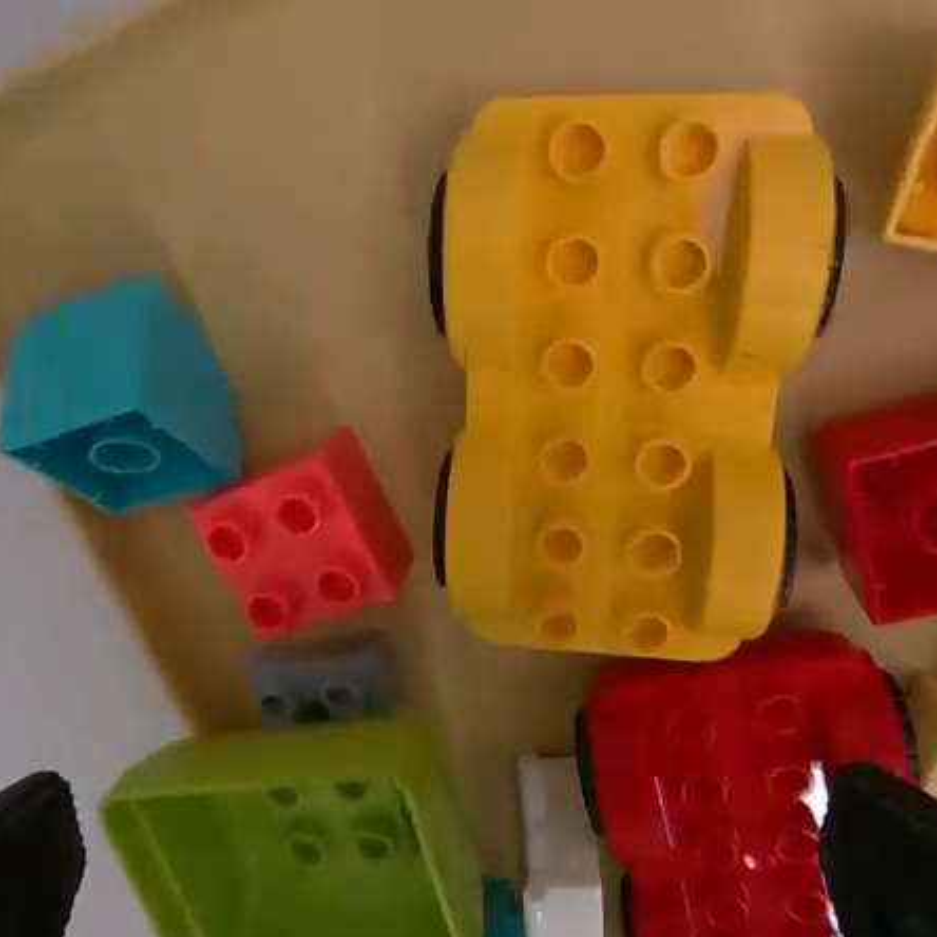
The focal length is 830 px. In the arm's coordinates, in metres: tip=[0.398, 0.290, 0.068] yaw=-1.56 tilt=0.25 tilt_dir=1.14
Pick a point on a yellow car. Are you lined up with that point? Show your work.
Yellow car: at (610, 380)
Where the gripper would land: (522, 603)
Offset right in the image ≈ 0.012 m
Offset up in the image ≈ 0.040 m
Image right, in the arm's axes = (cos(yaw), sin(yaw)) = (cos(-1.56), sin(-1.56)) = (0.011, -1.000)
Image up, in the arm's axes = (-sin(yaw), cos(yaw)) = (1.000, 0.011)
Move = offset right × image right + offset up × image up = 0.012 × (0.011, -1.000) + 0.040 × (1.000, 0.011) = (0.040, -0.012) m
New position = tip + move = (0.398, 0.290) + (0.040, -0.012) = (0.438, 0.278) m
Distance to move = √(0.040² + (-0.012)²) = 0.042 m
Lined up (within 0.02 m)? 0.042 ≥ 0.02, so no
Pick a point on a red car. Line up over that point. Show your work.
Red car: at (727, 813)
Where the gripper would land: (522, 603)
Offset right in the image ≈ 0.041 m
Offset up in the image ≈ -0.046 m
Image right, in the arm's axes = (cos(yaw), sin(yaw)) = (cos(-1.56), sin(-1.56)) = (0.011, -1.000)
Image up, in the arm's axes = (-sin(yaw), cos(yaw)) = (1.000, 0.011)
Move = offset right × image right + offset up × image up = 0.041 × (0.011, -1.000) + (-0.046) × (1.000, 0.011) = (-0.046, -0.042) m
New position = tip + move = (0.398, 0.290) + (-0.046, -0.042) = (0.352, 0.248) m
Distance to move = √((-0.046)² + (-0.042)²) = 0.062 m
Lined up to begin with (within 0.02 m)? 0.062 ≥ 0.02, so no
